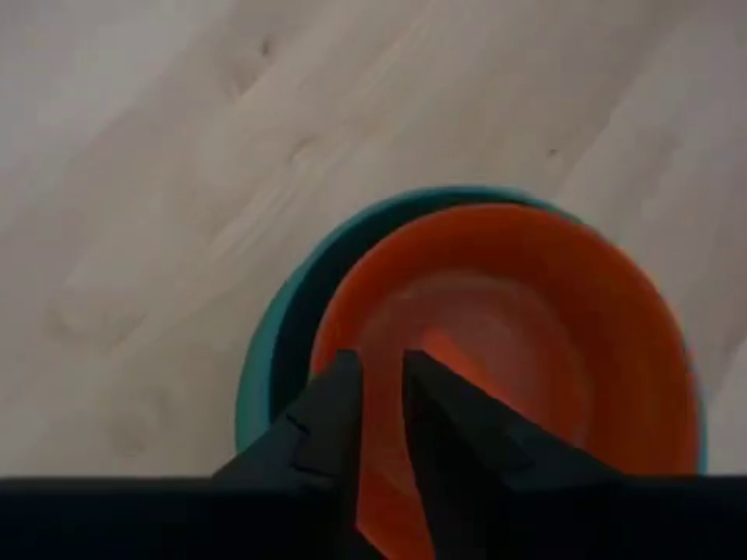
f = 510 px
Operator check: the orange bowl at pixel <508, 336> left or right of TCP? Right, as far as I can tell.
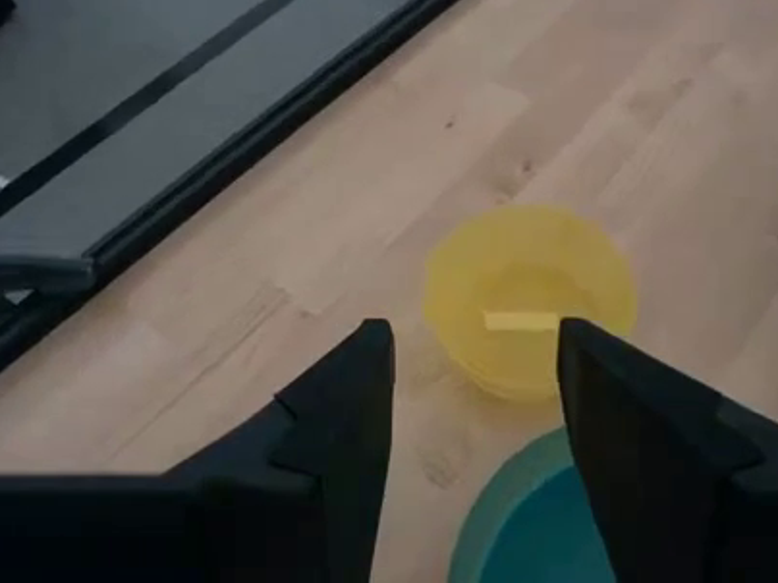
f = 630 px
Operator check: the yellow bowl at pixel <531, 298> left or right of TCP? Right, as far as I can tell.
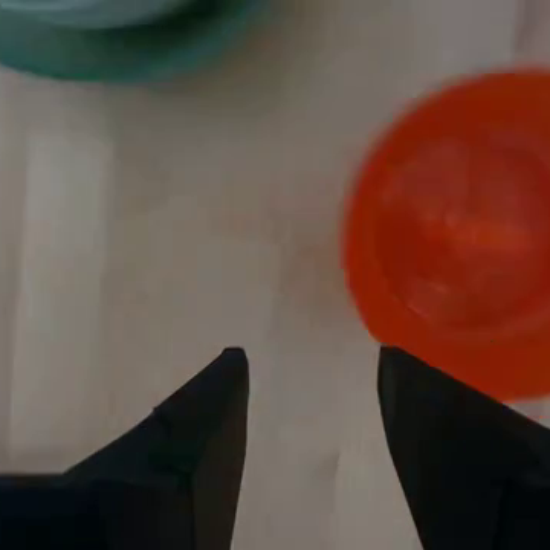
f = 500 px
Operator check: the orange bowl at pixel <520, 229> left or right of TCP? Right, as far as I can tell.
